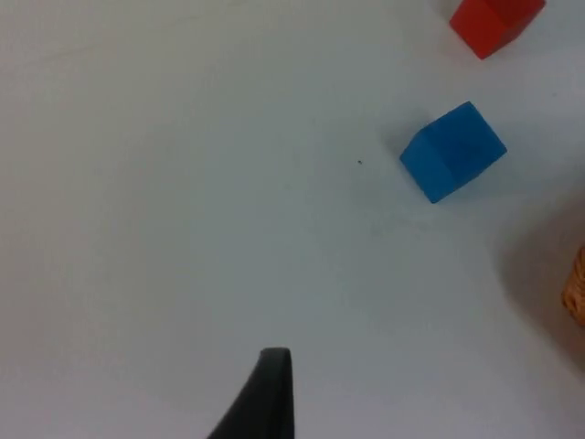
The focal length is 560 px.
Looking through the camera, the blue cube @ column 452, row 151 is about 41.8 cm away.
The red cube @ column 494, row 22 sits 48.1 cm from the camera.
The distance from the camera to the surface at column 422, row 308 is 42.9 cm.
